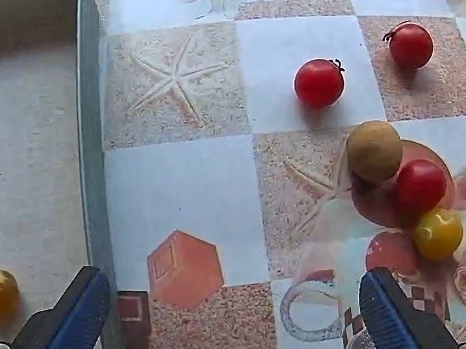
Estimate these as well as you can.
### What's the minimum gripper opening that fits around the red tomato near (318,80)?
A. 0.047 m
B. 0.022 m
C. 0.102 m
B

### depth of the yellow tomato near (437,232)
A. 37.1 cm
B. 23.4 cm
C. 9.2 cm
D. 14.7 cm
D

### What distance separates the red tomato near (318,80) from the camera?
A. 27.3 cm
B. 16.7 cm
B

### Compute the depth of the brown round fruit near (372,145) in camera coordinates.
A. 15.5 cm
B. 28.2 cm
A

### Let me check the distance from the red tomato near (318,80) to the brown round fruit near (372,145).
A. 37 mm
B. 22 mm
A

